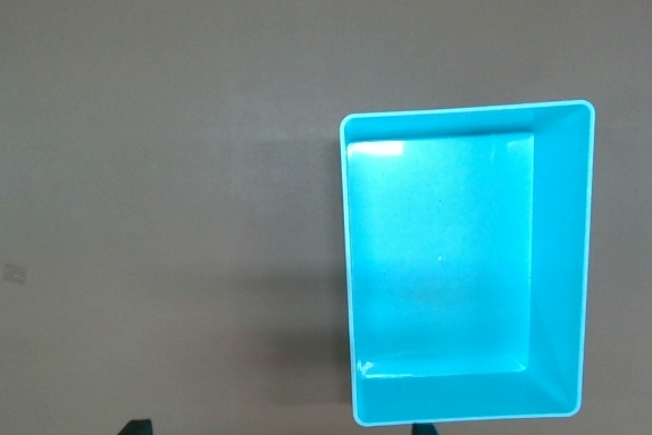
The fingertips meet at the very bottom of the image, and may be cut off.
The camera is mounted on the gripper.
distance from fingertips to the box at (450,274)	0.42 metres
